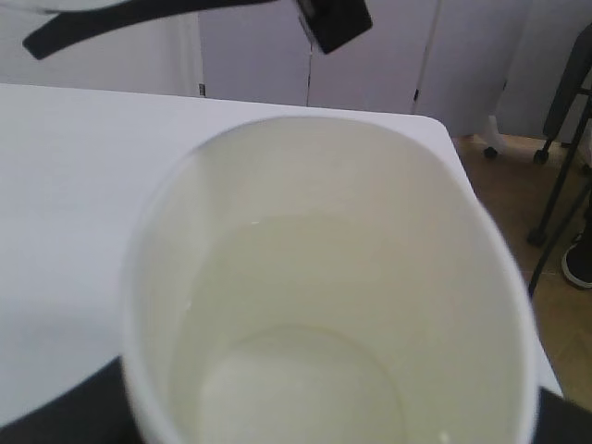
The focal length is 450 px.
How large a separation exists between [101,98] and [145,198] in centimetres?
20.5

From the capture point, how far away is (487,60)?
1.297 meters

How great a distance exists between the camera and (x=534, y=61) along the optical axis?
1313 millimetres

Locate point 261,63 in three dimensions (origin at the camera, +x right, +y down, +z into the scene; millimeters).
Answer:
(-95, -394, 1253)

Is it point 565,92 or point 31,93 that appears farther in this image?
point 565,92

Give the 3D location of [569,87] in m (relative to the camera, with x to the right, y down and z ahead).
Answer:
(0.678, -0.296, 1.139)

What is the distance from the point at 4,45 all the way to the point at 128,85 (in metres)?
0.283

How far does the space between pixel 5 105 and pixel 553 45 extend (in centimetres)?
134.6

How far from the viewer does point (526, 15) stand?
122.7 cm

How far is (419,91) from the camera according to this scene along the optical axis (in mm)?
1342

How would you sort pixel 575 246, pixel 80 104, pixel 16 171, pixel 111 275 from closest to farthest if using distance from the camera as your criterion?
pixel 111 275
pixel 16 171
pixel 80 104
pixel 575 246

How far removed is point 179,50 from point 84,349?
3.106 ft

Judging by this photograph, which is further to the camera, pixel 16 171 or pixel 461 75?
pixel 461 75

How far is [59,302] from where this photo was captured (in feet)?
0.958

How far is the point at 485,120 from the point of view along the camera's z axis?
142.4 cm

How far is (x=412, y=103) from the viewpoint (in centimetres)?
136.0

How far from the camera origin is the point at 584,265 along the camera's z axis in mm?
1086

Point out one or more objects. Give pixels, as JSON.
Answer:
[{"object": "water", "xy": [304, 371]}, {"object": "paper cup", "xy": [324, 288]}]
